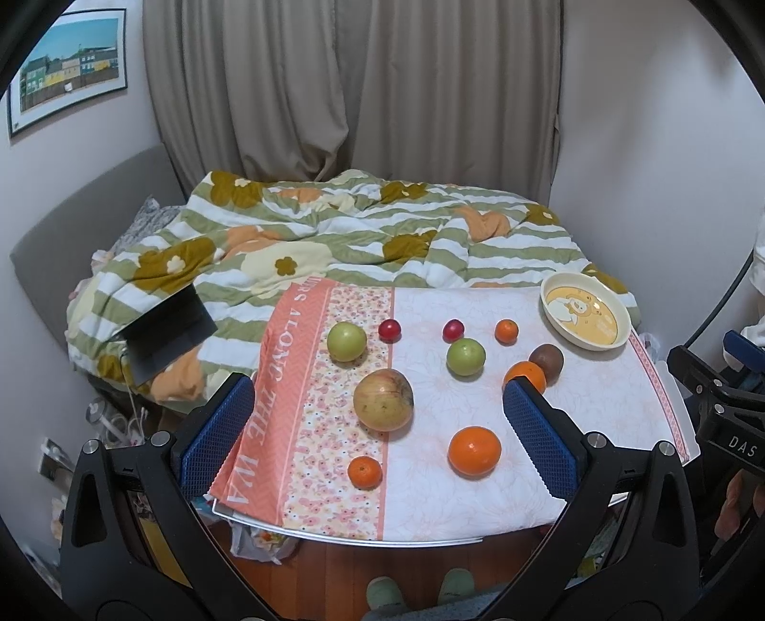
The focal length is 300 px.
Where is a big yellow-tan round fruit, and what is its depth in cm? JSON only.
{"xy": [383, 397], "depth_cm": 29.0}
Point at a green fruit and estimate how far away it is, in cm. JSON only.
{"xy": [466, 357], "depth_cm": 35.9}
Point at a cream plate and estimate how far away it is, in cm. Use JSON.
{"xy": [580, 307], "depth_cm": 47.0}
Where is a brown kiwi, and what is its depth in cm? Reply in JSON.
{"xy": [545, 357], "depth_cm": 35.4}
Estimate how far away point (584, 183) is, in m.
1.041
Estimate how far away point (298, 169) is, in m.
1.375
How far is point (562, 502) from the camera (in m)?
0.228
